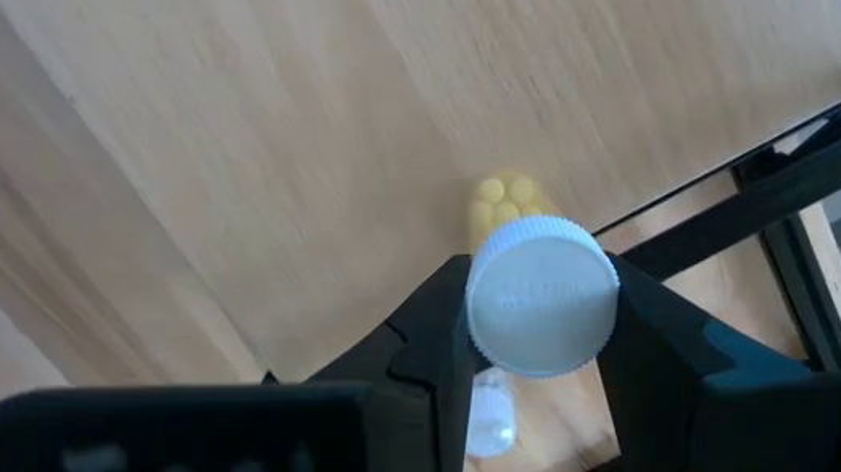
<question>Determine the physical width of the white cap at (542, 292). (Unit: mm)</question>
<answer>About 25 mm.</answer>
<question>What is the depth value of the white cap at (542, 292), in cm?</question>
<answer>I'd estimate 9 cm.</answer>
